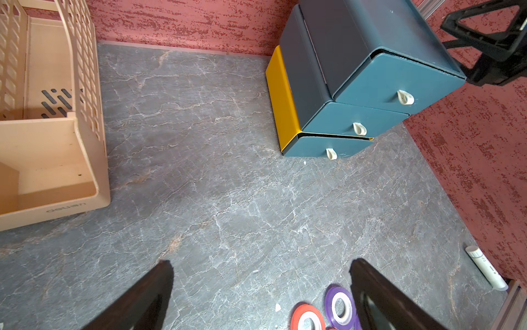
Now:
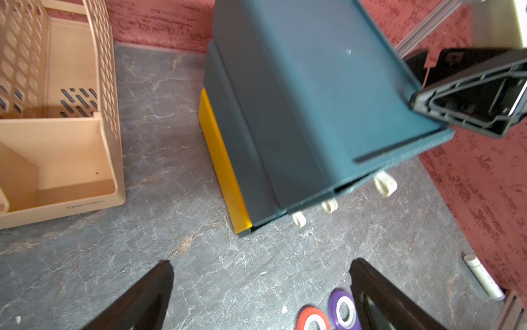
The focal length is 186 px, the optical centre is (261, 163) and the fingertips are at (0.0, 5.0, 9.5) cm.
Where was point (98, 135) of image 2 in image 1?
[73, 135]
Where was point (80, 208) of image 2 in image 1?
[61, 212]
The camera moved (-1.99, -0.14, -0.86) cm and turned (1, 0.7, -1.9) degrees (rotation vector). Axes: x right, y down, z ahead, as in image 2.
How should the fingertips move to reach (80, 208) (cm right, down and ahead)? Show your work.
Match in image 1: (61, 212)
Lens distortion: small
Without the rotation = (61, 212) rotated by (-1, -0.7, 1.9) degrees = (54, 209)
Parallax in x = 54 − 80 = -26 px
Pixels from centre = 54 − 261 = -207 px
Depth = (focal length × move right − pixels from centre × move ahead) / parallax = (186 × (-1.99) − (-207) × (-0.86)) / (-26) = (-370.14 − 178.02) / (-26) = -548.16 / (-26) = 21.1 cm
Right of the camera ≈ -20.7 cm
Down from the camera ≈ 4.8 cm
Offset = (right, down, depth) − fingertips = (-20.7, 4.8, 21.1) − (0.0, 5.0, 9.5) = (-20.7, -0.2, 11.6) cm
Is that point where the fingertips would close? no
